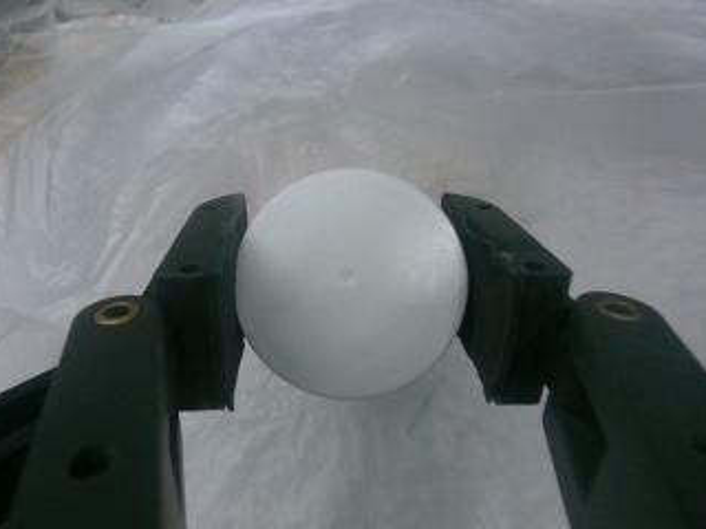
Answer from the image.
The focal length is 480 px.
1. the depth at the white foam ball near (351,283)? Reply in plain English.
Along the camera's viewing axis, the white foam ball near (351,283) is 86 mm out.
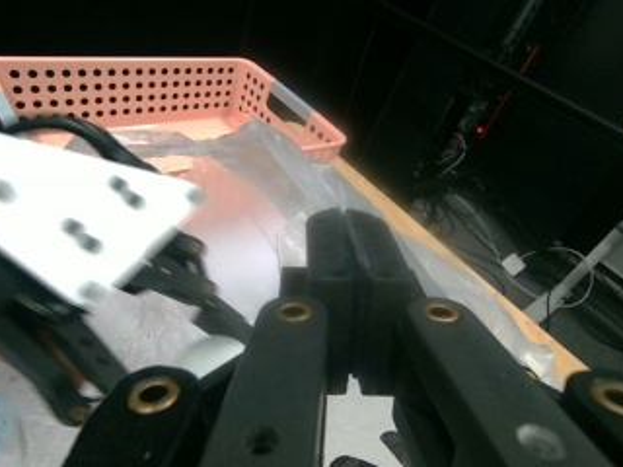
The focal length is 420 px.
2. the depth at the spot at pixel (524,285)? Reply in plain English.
Along the camera's viewing axis, the spot at pixel (524,285) is 1651 mm out.
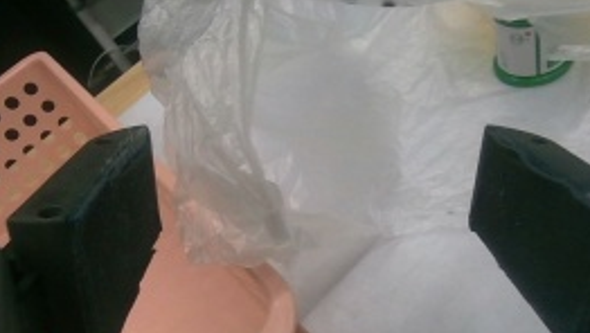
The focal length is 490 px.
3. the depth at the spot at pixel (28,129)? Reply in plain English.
Along the camera's viewing axis, the spot at pixel (28,129) is 325 mm out.
